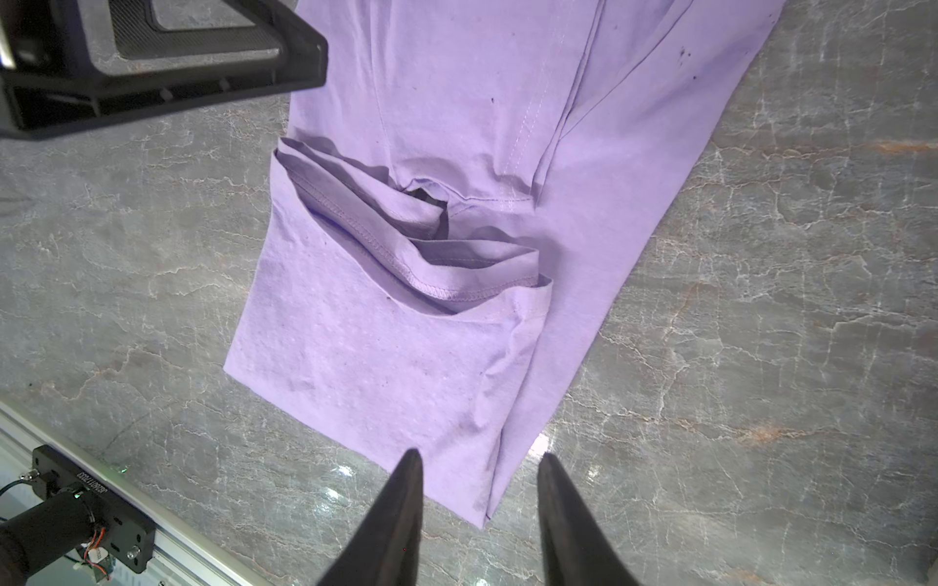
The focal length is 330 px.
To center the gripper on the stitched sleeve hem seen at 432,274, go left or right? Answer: The answer is left.
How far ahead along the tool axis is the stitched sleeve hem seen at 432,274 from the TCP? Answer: Still 6.0 in.
